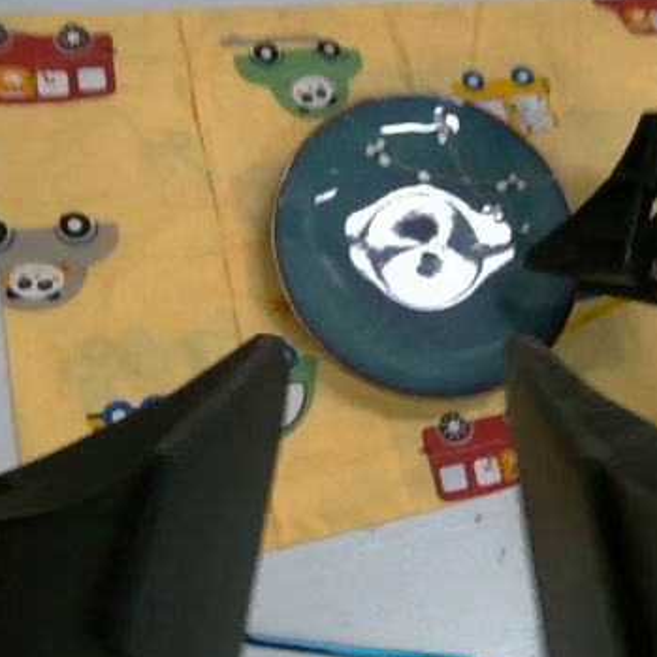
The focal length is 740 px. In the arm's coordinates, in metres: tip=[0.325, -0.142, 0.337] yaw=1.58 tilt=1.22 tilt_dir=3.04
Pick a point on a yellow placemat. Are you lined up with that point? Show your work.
Yellow placemat: pixel (144, 130)
Going straight down, the gripper lands at: (256, 455)
Offset right in the picture ~ -0.085 m
Offset up in the picture ~ 0.203 m
Picture right, in the arm's axes = (cos(yaw), sin(yaw)) = (cos(1.58), sin(1.58)) = (-0.009, 1.000)
Picture up, in the arm's axes = (-sin(yaw), cos(yaw)) = (-1.000, -0.009)
Move = offset right * picture right + offset up * picture up = -0.085 * (-0.009, 1.000) + 0.203 * (-1.000, -0.009) = (-0.202, -0.087) m
New position = tip + move = (0.325, -0.142) + (-0.202, -0.087) = (0.123, -0.229) m
Length of the move = sqrt((-0.202)**2 + (-0.087)**2) = 0.220 m
Lined up (within 0.02 m)? 0.220 >= 0.02, so no
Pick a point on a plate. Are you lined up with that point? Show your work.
Plate: pixel (411, 202)
Going straight down, the gripper lands at: (256, 455)
Offset right in the picture ~ 0.093 m
Offset up in the picture ~ 0.168 m
Picture right, in the arm's axes = (cos(yaw), sin(yaw)) = (cos(1.58), sin(1.58)) = (-0.009, 1.000)
Picture up, in the arm's axes = (-sin(yaw), cos(yaw)) = (-1.000, -0.009)
Move = offset right * picture right + offset up * picture up = 0.093 * (-0.009, 1.000) + 0.168 * (-1.000, -0.009) = (-0.169, 0.091) m
New position = tip + move = (0.325, -0.142) + (-0.169, 0.091) = (0.156, -0.051) m
Length of the move = sqrt((-0.169)**2 + 0.091**2) = 0.192 m
Lined up (within 0.02 m)? 0.192 >= 0.02, so no
